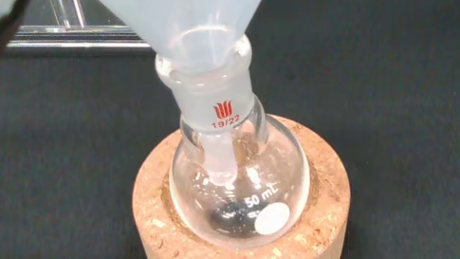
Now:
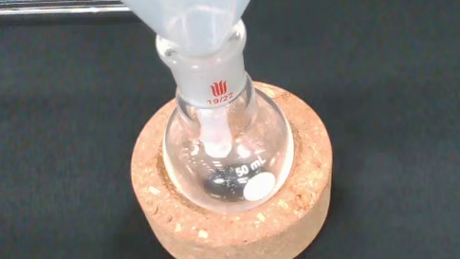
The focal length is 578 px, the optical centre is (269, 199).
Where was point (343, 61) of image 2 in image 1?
[349, 98]
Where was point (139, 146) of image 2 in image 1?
[142, 176]
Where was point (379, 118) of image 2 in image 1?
[390, 155]
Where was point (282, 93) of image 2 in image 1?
[294, 125]
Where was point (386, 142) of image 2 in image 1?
[398, 180]
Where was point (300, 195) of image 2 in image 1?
[318, 230]
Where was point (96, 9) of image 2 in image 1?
[89, 44]
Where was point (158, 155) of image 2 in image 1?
[163, 186]
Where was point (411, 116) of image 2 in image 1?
[422, 154]
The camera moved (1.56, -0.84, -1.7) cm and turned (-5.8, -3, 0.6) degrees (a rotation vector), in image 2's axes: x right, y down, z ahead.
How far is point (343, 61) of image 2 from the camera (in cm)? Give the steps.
In image 1: (349, 98)
Lens distortion: small
With the camera's turn undone = (349, 98) rotated by (5.8, 3, -0.6) degrees = (381, 34)
Parallax in x = 381 - 343 = 38 px
Pixels from centre = 381 - 269 = 112 px
Depth = (focal length × move right - pixels from centre × move ahead) / parallax = (578 × 1.56 - 112 × (-1.7)) / 38 = (901.68 - (-190.4)) / 38 = 1092.08 / 38 = 28.7 cm
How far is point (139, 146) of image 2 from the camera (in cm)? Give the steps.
In image 1: (142, 176)
Lens distortion: small
With the camera's turn undone = (142, 176) rotated by (5.8, 3, -0.6) degrees = (172, 119)
Parallax in x = 172 - 139 = 33 px
Pixels from centre = 172 - 269 = -97 px
Depth = (focal length × move right - pixels from centre × move ahead) / parallax = (578 × 1.56 - (-97) × (-1.7)) / 33 = (901.68 - 164.9) / 33 = 736.78 / 33 = 22.3 cm
